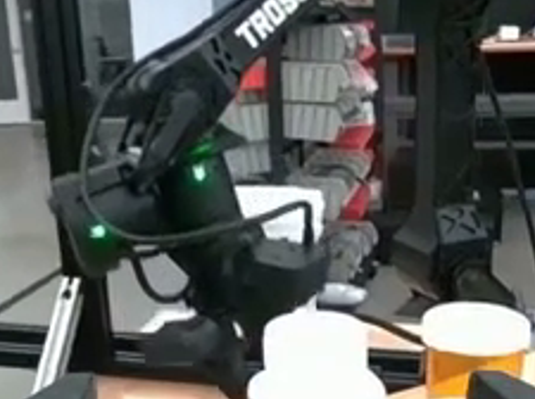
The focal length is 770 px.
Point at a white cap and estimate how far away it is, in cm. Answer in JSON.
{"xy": [479, 328], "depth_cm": 32.9}
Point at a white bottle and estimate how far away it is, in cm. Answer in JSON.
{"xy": [315, 388], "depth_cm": 28.1}
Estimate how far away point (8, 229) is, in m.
4.361
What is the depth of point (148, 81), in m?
0.538
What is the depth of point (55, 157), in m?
0.723
